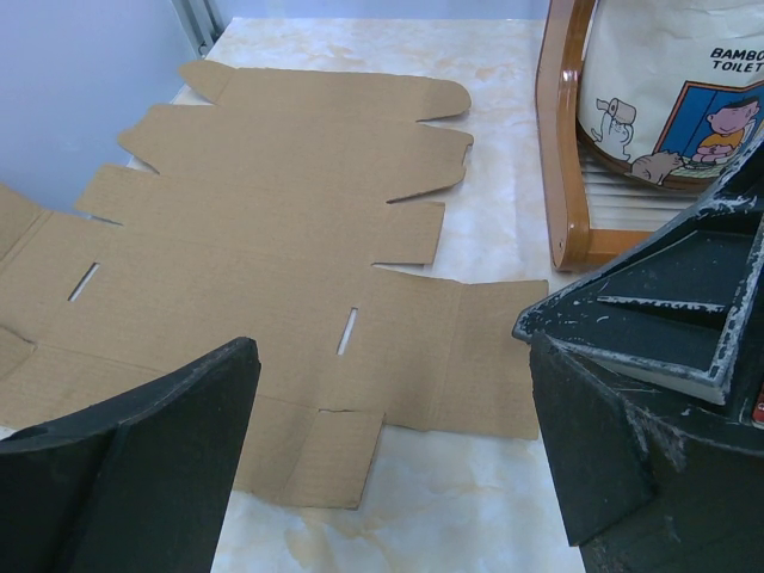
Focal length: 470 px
[request] Could you work out how far sideways the hand must move to line up with the cardboard at (260, 227) (centimeters)? Positive means left.
[reply] 8.6
[request] how far forward must the claw go to be level with the cardboard at (260, 227)
In centimeters, please.
[reply] 14.4
